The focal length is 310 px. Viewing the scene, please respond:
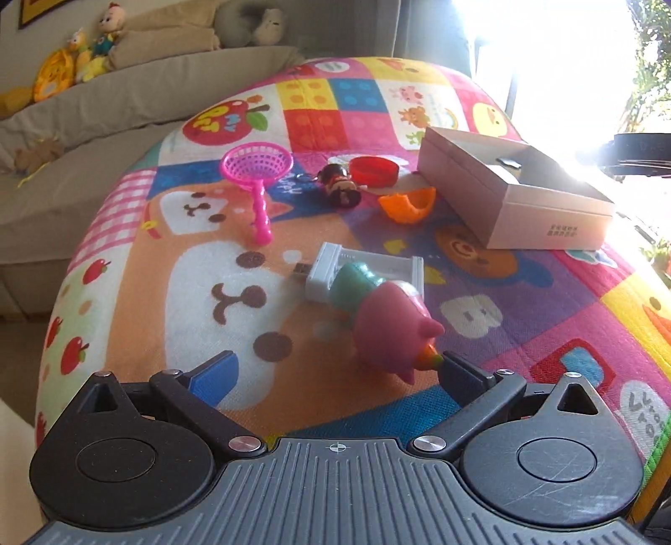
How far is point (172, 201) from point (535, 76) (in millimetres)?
3095

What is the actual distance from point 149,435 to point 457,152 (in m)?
0.35

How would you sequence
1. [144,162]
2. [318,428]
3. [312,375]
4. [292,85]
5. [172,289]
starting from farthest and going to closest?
[292,85] → [144,162] → [172,289] → [312,375] → [318,428]

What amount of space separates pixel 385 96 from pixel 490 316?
51.0 centimetres

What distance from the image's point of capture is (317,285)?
0.20 m

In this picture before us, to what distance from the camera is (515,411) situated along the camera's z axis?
0.270 ft

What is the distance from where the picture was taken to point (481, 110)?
618mm

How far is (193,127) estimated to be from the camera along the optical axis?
426 mm

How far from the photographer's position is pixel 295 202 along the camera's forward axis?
1.059 ft

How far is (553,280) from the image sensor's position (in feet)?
0.81

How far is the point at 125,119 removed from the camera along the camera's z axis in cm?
92.9

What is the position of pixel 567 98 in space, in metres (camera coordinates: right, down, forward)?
(1.891, -1.459, 1.723)

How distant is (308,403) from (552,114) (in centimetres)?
296.2

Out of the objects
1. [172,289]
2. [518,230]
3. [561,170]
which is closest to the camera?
[172,289]

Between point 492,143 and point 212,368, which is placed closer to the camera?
point 212,368

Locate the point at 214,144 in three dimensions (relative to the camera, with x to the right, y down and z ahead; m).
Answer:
(-0.182, -0.199, 0.416)

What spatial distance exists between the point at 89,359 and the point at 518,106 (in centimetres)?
329.7

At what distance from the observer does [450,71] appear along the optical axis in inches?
25.12

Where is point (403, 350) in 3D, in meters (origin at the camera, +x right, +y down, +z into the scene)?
(0.030, 0.033, 0.135)

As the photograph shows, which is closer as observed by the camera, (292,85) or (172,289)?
(172,289)

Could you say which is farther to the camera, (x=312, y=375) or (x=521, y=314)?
(x=521, y=314)

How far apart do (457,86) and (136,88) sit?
3.768 ft

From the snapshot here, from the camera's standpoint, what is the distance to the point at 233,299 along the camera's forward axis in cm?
20.5
